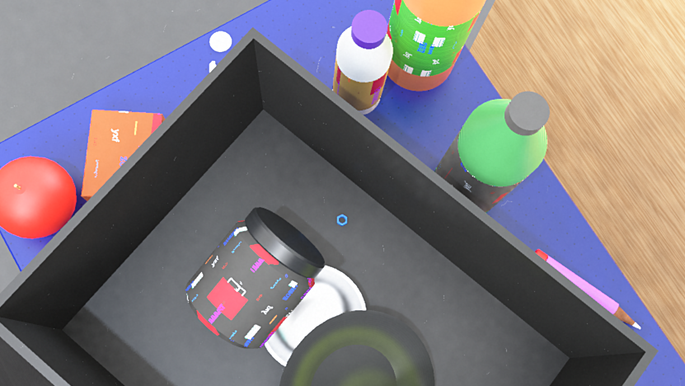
Q: What's the z-distance of the bottle at (497,148) from the camera? A rough figure will do. Tell me briefly.
A: About 59 centimetres from the camera.
Q: Do you think the coin at (220,41) or the jar at (254,279) is closer to the camera? Answer in a sentence.
A: The jar is closer to the camera.
Q: Which is closer to the camera if you compare the spot at pixel (584,205) and the spot at pixel (218,217)? Answer in a sentence.
A: The spot at pixel (218,217) is closer to the camera.
Q: Depth of the spot at pixel (344,154) from the viewer? A rough figure will do. Answer in a sentence.
A: The depth is 71 centimetres.
